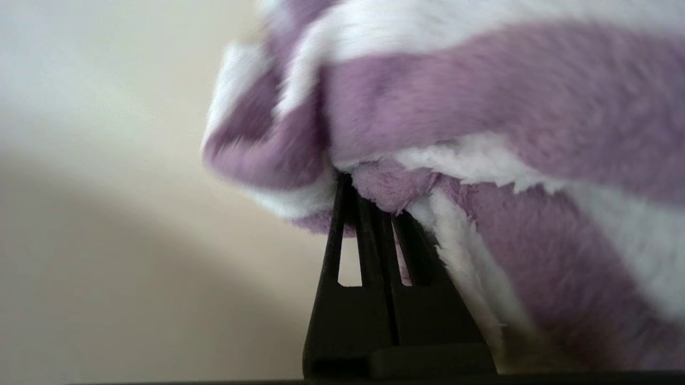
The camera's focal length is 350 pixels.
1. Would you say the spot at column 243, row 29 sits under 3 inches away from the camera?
no
